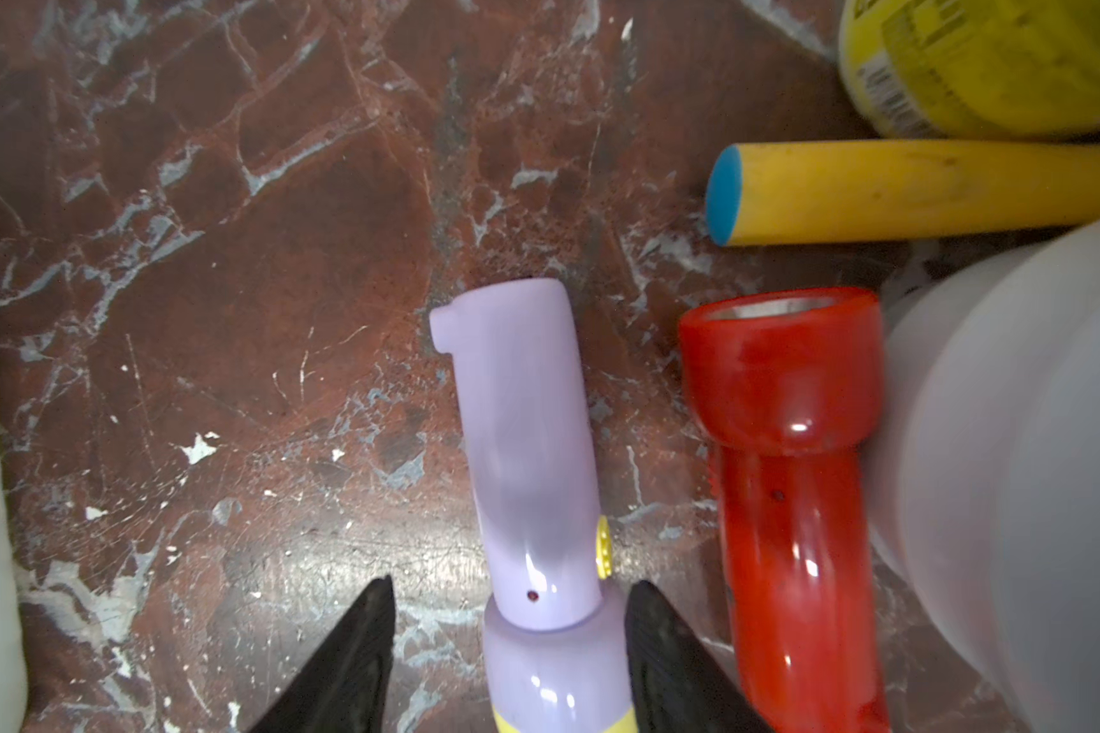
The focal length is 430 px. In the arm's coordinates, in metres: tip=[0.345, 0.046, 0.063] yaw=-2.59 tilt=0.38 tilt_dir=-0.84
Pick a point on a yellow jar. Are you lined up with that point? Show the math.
Yellow jar: at (993, 49)
Where the gripper would land: (514, 545)
Offset right in the image ≈ 0.105 m
Offset up in the image ≈ 0.113 m
Image right, in the arm's axes = (cos(yaw), sin(yaw)) = (cos(-2.59), sin(-2.59)) = (-0.852, -0.524)
Image up, in the arm's axes = (-sin(yaw), cos(yaw)) = (0.524, -0.852)
Move = offset right · image right + offset up · image up = 0.105 · (-0.852, -0.524) + 0.113 · (0.524, -0.852) = (-0.030, -0.151) m
Goal = tip + move = (0.345, 0.046) + (-0.030, -0.151) = (0.315, -0.105) m
Distance to move = √((-0.030)² + (-0.151)²) = 0.154 m
Lined up (within 0.02 m)? 0.154 ≥ 0.02, so no
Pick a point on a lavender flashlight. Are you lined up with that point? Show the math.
Lavender flashlight: at (531, 444)
Where the gripper would land: (514, 545)
Offset right in the image ≈ 0.005 m
Offset up in the image ≈ 0.027 m
Image right, in the arm's axes = (cos(yaw), sin(yaw)) = (cos(-2.59), sin(-2.59)) = (-0.852, -0.524)
Image up, in the arm's axes = (-sin(yaw), cos(yaw)) = (0.524, -0.852)
Move = offset right · image right + offset up · image up = 0.005 · (-0.852, -0.524) + 0.027 · (0.524, -0.852) = (0.010, -0.026) m
Goal = tip + move = (0.345, 0.046) + (0.010, -0.026) = (0.355, 0.020) m
Distance to move = √(0.010² + (-0.026)²) = 0.028 m
Lined up (within 0.02 m)? 0.028 ≥ 0.02, so no
